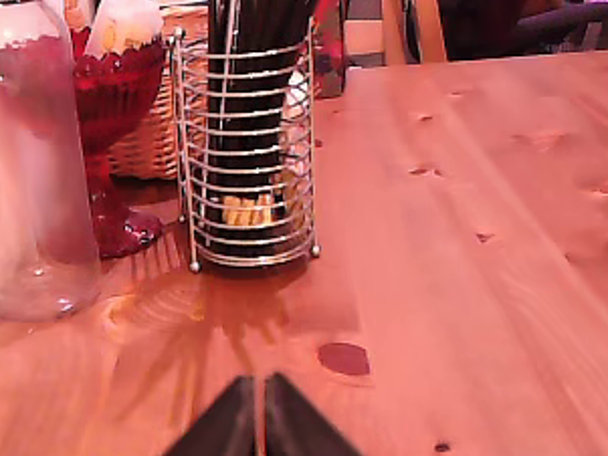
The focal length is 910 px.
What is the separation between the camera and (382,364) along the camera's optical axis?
512 millimetres

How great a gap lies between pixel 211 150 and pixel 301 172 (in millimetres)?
76

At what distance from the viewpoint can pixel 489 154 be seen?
2.788ft

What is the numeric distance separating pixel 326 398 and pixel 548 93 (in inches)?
25.87

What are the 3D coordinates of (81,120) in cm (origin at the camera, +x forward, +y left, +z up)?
(62.8, 15.6, 7.6)

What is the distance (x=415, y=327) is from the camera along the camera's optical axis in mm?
550

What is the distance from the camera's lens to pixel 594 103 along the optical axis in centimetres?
98.9

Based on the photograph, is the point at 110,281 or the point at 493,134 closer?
the point at 110,281

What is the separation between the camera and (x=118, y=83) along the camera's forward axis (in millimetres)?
629

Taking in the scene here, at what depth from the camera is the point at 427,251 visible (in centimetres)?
65.3

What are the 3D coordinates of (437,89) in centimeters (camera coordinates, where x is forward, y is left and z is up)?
(109.2, -15.7, 16.4)

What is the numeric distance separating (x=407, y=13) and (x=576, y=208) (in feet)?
3.116

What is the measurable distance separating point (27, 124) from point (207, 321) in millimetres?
164

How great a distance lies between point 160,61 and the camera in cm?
66.4

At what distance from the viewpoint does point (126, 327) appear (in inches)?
22.33

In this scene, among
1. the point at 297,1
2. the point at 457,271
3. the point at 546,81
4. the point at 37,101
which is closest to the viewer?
the point at 37,101

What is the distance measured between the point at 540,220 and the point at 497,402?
0.251m

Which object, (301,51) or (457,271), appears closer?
(301,51)

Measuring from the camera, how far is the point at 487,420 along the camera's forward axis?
45.9 centimetres

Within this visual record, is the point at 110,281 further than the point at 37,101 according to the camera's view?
Yes

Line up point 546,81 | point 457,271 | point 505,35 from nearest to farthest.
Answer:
point 457,271
point 546,81
point 505,35

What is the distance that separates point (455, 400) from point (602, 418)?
6.9cm

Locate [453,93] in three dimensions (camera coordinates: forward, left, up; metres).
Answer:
(1.067, -0.171, 0.155)
